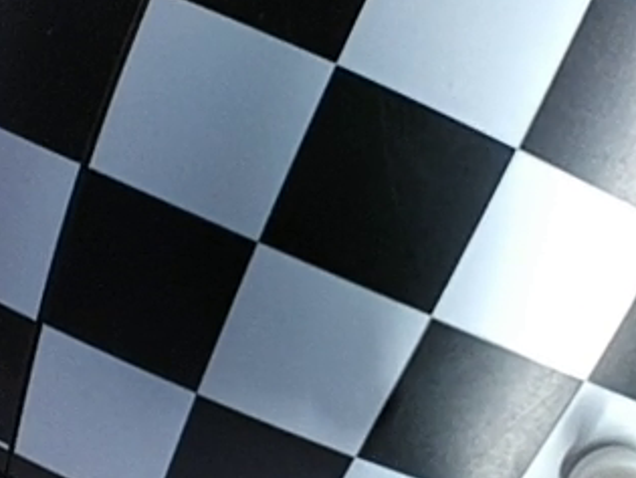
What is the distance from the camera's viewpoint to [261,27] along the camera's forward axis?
0.341 ft

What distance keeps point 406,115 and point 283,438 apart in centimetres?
6.2

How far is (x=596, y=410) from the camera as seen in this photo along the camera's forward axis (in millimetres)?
118

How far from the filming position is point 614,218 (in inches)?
4.26

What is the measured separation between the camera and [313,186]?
111 millimetres

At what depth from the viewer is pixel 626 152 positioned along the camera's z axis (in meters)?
0.105

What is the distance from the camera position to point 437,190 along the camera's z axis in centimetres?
10.9

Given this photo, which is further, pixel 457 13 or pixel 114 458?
pixel 114 458

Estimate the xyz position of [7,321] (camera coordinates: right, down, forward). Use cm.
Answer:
(-5.9, 1.5, 12.2)

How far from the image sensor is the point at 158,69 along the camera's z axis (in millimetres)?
107

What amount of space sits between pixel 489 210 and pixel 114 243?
6.3 cm

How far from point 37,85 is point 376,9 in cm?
5.7

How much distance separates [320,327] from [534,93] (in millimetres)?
52

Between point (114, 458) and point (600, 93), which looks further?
point (114, 458)

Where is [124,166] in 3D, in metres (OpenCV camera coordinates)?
(-0.032, -0.012, 0.112)

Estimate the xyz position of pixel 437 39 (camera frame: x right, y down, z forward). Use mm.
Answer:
(18, -31, 103)

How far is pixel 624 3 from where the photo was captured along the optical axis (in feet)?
0.322

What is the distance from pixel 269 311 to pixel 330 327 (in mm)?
11

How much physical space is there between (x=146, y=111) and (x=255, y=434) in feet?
0.200

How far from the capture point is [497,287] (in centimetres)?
11.3

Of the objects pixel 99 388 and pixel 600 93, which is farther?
pixel 99 388
